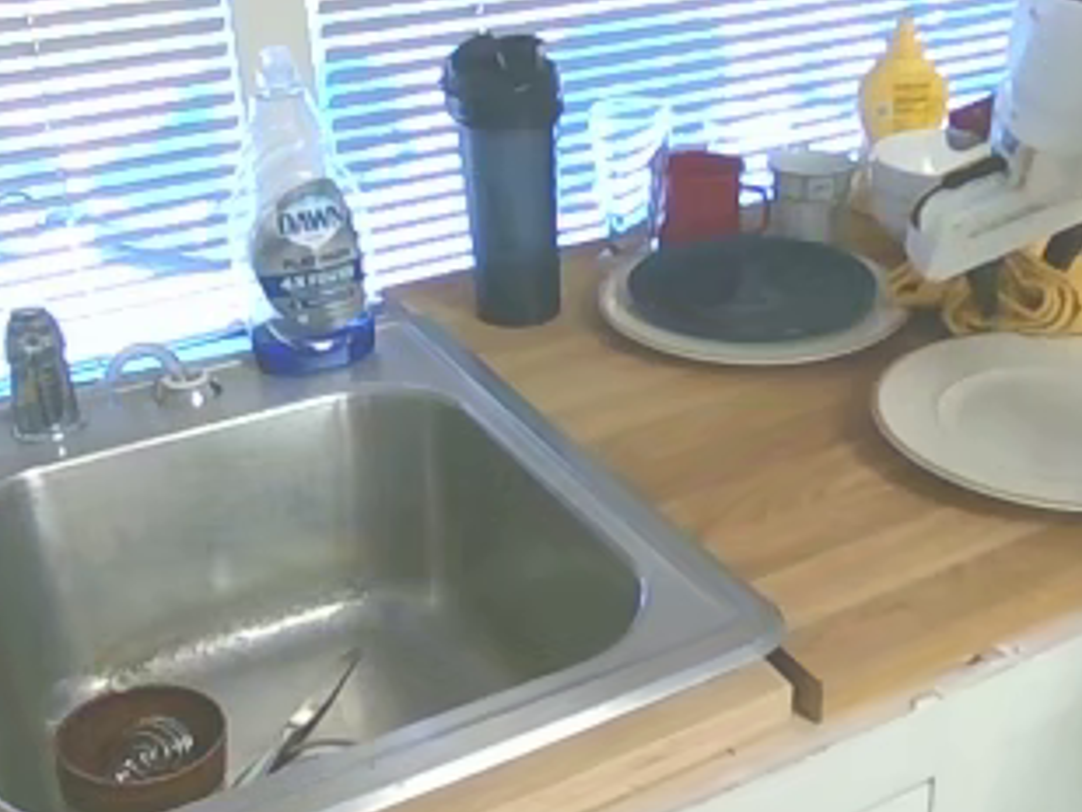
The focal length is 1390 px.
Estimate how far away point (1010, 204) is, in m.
0.94
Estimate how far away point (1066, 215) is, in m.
0.98
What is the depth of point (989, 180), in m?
0.93
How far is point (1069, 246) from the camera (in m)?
1.03
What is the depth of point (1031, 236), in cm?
98.3
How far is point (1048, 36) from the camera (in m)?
0.81
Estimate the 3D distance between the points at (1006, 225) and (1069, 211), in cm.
5.4
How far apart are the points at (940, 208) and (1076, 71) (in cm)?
14.5
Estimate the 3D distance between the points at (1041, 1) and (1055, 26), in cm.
1.7
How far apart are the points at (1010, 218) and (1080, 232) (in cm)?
9.5
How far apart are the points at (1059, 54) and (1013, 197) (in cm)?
14.0
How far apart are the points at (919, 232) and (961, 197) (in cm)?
4.0
